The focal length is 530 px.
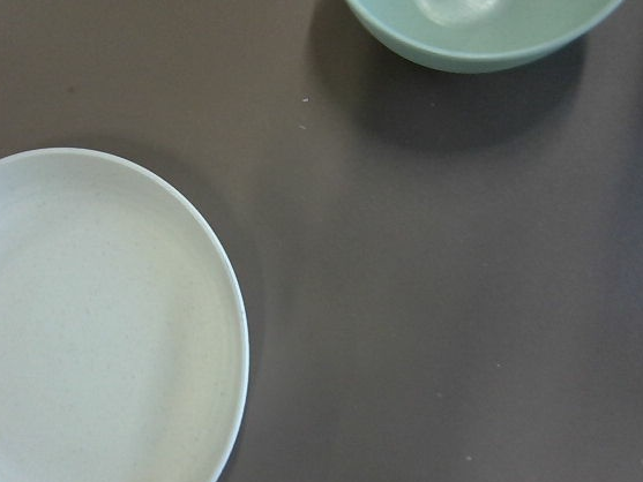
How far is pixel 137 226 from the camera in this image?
0.906 feet

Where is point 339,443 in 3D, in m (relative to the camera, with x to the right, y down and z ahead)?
(0.009, 0.097, 0.255)

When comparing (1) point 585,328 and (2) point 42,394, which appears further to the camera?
(2) point 42,394

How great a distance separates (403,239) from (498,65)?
8.8 cm

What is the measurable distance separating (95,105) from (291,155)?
11.4 centimetres

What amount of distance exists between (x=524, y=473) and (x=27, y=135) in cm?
30.8

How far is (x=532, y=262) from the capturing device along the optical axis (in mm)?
253

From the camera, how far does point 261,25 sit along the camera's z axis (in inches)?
11.03

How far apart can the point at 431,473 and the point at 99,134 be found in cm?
24.2

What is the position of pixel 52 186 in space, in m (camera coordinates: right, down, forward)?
(-0.143, -0.029, 0.279)

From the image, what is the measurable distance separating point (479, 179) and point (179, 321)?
0.164 meters

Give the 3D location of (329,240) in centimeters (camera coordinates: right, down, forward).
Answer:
(0.4, 0.0, 26.5)

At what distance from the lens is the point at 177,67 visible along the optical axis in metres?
0.284

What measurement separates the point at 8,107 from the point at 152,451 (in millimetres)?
205

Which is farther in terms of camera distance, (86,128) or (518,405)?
(86,128)

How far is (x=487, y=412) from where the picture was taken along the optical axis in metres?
0.249

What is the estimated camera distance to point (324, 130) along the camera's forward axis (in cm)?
27.1

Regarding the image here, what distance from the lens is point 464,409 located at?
0.250 meters

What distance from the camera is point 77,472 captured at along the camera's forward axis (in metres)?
0.266

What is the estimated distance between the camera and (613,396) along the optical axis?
24.3 cm

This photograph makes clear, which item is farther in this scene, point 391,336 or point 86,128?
point 86,128
